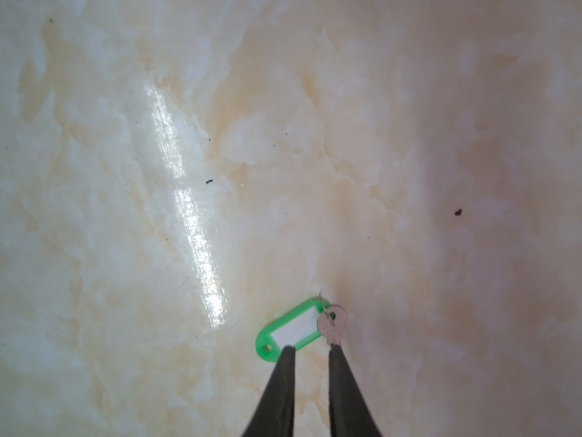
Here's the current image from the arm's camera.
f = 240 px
Taking depth into account, the bench at pixel (x=417, y=113) and the green key at pixel (x=332, y=326) are 120 millimeters apart.
The distance from the camera to the green key at pixel (x=332, y=326) is 140 millimeters.
The bench at pixel (x=417, y=113) lies at roughly 127 millimeters from the camera.
The point at (x=537, y=266) and the point at (x=39, y=345) differ in depth, and the closer of them is the point at (x=537, y=266).
Of the point at (x=104, y=278) and the point at (x=327, y=19), the one in front from the camera's view is the point at (x=327, y=19).
